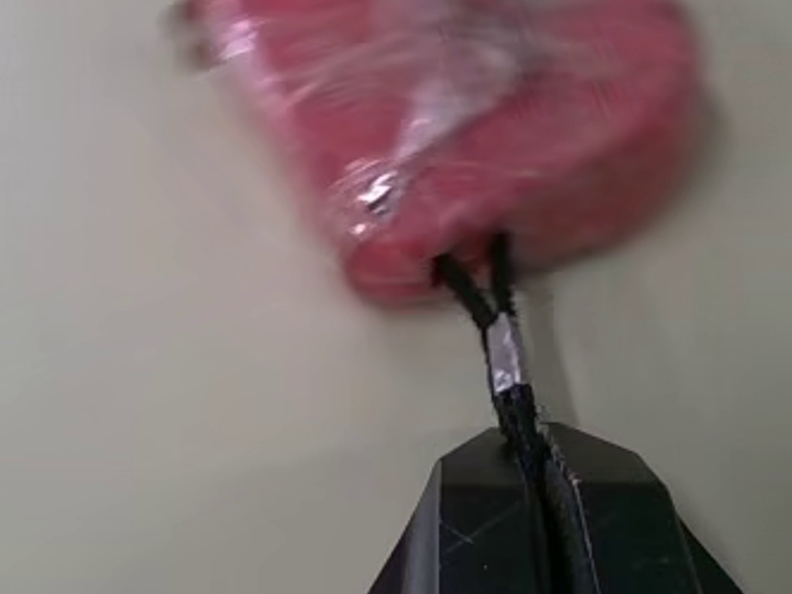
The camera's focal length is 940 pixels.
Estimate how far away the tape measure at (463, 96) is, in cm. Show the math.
Real size ≈ 5.7 cm
Edge pixels: (272, 153), (693, 29)
Size in the image = √((693 - 272)² + (153 - 29)²) = 439 px
Depth = focal length × real size / size in the image = 940 × 5.7 / 439 = 12.2 cm
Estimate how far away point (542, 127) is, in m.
0.11
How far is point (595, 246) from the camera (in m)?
0.12
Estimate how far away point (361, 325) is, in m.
0.11
